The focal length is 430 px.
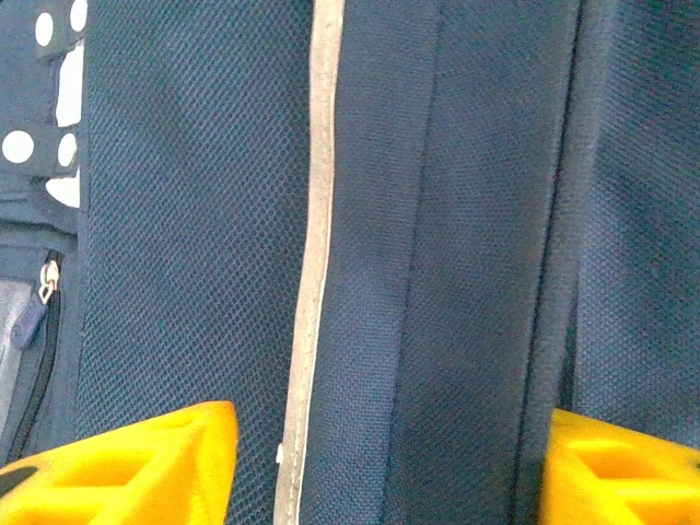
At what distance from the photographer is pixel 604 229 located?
0.302 feet

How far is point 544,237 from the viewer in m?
0.068

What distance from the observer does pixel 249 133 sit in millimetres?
109

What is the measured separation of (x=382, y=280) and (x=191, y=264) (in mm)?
53

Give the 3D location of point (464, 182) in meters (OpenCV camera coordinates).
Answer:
(0.021, -0.016, 0.083)

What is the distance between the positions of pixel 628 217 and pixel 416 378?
0.057 m

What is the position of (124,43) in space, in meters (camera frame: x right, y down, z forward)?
(-0.064, -0.060, 0.117)

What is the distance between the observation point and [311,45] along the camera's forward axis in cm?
10.1

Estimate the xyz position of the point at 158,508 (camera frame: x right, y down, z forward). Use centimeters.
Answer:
(-2.8, 3.5, 6.1)

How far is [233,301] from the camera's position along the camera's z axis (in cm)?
11.1

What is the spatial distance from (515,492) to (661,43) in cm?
9.0

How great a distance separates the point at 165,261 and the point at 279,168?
41mm

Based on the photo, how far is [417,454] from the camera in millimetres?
90

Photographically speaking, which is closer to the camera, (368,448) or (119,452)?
(119,452)

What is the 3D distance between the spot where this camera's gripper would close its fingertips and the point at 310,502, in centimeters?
2.2

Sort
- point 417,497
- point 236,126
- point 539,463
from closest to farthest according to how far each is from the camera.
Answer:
point 539,463 → point 417,497 → point 236,126

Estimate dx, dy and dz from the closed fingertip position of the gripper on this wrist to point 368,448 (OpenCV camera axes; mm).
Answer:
(1, 6, 2)

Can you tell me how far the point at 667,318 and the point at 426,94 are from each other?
2.67 inches

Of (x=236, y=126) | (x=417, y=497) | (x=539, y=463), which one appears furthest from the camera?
(x=236, y=126)

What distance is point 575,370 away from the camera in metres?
0.093

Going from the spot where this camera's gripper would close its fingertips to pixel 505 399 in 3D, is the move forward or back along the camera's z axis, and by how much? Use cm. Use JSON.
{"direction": "back", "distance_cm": 2.1}

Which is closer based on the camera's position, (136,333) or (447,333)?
(447,333)

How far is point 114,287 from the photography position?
11.9 cm

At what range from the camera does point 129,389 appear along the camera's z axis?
11.7 cm

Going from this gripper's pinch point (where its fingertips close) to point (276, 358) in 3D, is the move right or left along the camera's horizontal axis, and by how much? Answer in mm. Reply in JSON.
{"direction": "left", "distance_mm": 21}

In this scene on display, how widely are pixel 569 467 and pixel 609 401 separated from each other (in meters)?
0.038

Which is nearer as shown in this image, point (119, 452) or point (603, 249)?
point (119, 452)
